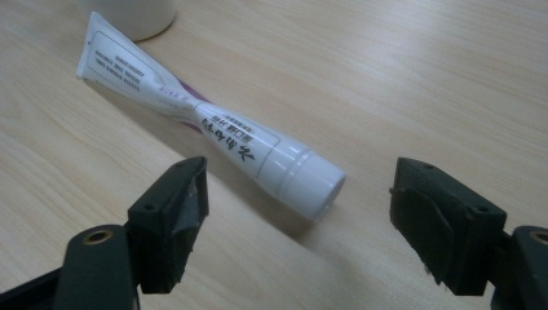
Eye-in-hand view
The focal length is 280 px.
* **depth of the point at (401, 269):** 134 mm
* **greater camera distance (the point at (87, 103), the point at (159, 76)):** the point at (87, 103)
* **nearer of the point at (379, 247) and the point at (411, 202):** the point at (411, 202)
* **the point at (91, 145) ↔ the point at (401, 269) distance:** 188 mm
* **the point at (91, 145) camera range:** 172 mm
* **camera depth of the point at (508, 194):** 155 mm
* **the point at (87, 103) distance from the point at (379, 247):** 203 mm
